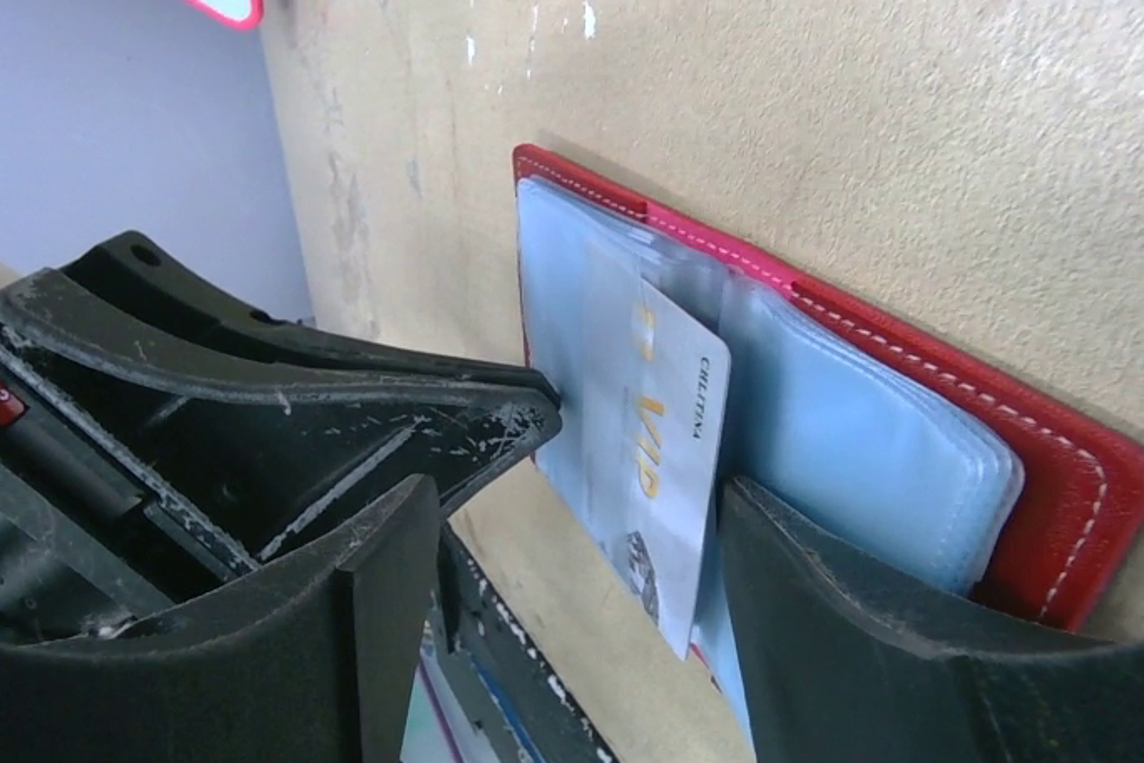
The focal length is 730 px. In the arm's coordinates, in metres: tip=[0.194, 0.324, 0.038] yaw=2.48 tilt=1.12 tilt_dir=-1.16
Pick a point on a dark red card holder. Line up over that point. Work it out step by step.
Dark red card holder: pixel (1091, 481)
Where the gripper would land: (652, 466)
Gap right in the picture: about 0.077 m
Gap up in the picture: about 0.033 m, after correcting for the viewing angle (in raw pixels, the point is below the landing spot)
Picture right, in the arm's axes = (cos(yaw), sin(yaw)) = (cos(2.48), sin(2.48)) = (-0.789, 0.614)
Picture up, in the arm's axes = (-sin(yaw), cos(yaw)) = (-0.614, -0.789)
Move = gap right * picture right + gap up * picture up = 0.077 * (-0.789, 0.614) + 0.033 * (-0.614, -0.789) = (-0.081, 0.021) m
Target = tip + move = (0.194, 0.324) + (-0.081, 0.021) = (0.113, 0.345) m
Length of the move = sqrt((-0.081)^2 + 0.021^2) = 0.084 m
Lined up before moving (within 0.02 m)? 0.084 >= 0.02, so no
